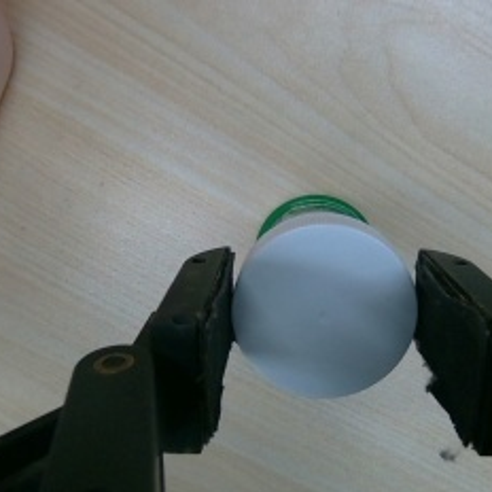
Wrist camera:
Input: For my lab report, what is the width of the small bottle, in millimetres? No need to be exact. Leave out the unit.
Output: 37
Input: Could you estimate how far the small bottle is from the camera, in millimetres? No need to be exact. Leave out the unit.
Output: 88
